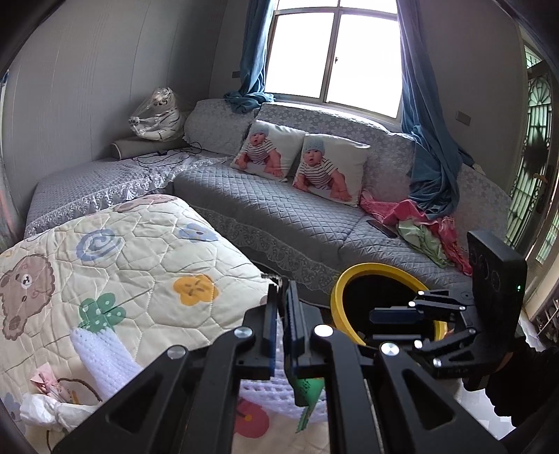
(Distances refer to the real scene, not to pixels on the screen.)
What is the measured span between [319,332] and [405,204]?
98.7 centimetres

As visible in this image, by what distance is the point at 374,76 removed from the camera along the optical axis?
1.269 m

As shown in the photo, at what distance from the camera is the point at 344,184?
1072mm

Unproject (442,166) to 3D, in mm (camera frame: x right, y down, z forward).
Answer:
(868, -379, 862)

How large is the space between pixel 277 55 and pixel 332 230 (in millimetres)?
1901

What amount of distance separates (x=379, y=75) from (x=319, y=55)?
0.562m

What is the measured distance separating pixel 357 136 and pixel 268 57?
1338 mm

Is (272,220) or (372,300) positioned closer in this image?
(372,300)

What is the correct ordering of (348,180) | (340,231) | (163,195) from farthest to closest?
1. (348,180)
2. (340,231)
3. (163,195)

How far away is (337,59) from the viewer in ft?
4.338

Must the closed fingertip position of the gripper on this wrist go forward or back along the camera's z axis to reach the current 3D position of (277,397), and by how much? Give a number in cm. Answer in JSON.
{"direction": "forward", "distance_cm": 5.2}

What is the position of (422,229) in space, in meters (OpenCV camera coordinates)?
(0.614, -0.033, 0.779)

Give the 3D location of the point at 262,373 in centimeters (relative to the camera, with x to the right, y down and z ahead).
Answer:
(-0.6, 4.9, 6.6)

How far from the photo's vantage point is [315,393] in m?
0.078

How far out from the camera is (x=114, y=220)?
0.393 m

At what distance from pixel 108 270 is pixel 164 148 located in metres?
1.657

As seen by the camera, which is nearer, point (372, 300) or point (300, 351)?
point (300, 351)

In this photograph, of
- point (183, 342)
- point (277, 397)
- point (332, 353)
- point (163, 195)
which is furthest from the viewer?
point (163, 195)

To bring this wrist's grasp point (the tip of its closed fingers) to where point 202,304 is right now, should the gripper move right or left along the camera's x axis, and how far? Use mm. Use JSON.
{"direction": "left", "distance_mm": 106}

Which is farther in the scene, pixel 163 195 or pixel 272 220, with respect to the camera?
pixel 272 220

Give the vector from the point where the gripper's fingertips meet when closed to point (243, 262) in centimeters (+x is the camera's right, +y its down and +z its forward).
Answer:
(-6.5, 0.9, 25.0)

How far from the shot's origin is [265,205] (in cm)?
86.7

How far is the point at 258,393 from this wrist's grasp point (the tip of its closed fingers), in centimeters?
14.4

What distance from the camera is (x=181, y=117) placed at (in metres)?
1.644

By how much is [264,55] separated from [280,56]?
9.37 inches

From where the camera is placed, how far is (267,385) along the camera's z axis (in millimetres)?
194

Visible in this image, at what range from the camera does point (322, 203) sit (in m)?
1.019
